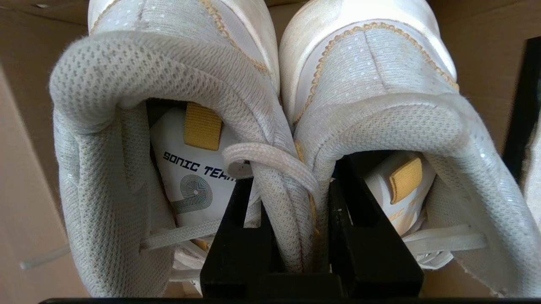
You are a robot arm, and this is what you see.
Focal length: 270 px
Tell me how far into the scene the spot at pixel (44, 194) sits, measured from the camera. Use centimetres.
Its depth is about 19.4 centimetres.

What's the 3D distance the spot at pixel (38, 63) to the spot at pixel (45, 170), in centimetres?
~7.7 centimetres

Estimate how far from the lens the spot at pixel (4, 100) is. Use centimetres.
It's about 17.2 centimetres away.

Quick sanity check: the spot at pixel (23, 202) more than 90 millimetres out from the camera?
Yes

